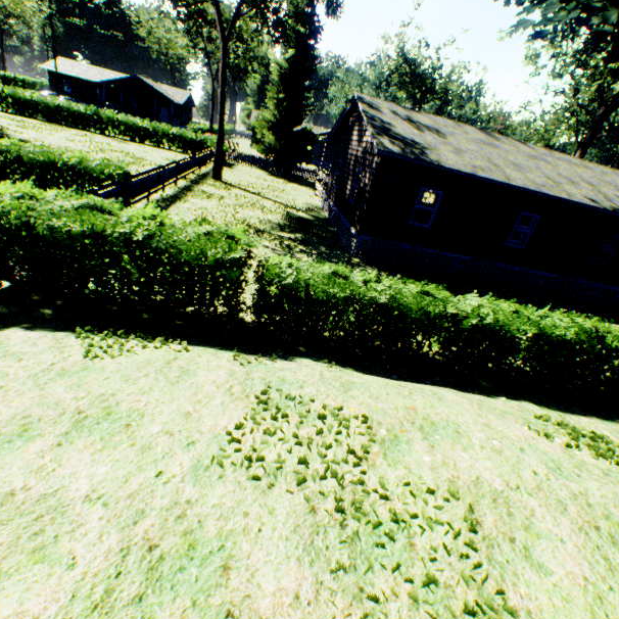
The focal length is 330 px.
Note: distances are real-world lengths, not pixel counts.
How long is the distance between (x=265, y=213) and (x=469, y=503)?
682 inches

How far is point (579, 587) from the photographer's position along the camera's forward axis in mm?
2601

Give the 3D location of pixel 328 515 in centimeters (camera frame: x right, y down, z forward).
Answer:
(17, 179, 288)

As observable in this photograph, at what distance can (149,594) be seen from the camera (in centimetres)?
224

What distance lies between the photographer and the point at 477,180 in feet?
44.5

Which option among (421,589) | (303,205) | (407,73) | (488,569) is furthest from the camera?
(407,73)

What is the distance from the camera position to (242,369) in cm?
533

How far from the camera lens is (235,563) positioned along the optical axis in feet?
8.07

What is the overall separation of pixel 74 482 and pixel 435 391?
195 inches

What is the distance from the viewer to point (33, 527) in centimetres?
256

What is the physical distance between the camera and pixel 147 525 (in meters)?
2.63

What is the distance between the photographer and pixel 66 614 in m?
2.10

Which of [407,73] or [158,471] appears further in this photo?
[407,73]

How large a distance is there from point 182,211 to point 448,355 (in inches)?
510

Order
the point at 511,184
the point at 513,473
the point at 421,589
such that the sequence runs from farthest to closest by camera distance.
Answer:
the point at 511,184 → the point at 513,473 → the point at 421,589

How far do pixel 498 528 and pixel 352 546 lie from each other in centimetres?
142

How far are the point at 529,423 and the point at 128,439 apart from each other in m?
5.46

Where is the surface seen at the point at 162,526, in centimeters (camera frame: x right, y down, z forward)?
(-116, 171, 264)

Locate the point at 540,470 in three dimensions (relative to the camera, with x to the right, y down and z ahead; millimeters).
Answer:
(2698, 1866, 3770)

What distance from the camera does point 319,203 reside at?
82.8 feet

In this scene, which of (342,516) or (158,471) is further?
(158,471)

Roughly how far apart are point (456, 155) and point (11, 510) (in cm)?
1553

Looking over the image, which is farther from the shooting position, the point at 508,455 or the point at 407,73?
the point at 407,73
